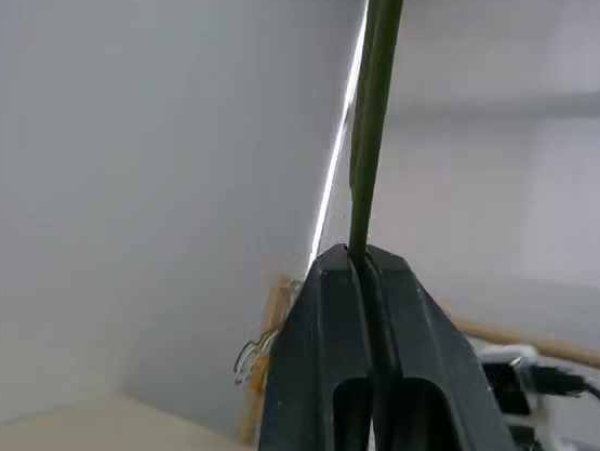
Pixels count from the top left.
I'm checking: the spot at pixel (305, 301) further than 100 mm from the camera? Nope
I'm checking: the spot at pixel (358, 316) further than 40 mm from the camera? Yep
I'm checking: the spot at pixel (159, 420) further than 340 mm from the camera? Yep
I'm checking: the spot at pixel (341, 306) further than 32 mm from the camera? Yep
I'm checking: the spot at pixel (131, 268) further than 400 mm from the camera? Yep
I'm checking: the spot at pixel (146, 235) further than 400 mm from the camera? Yep
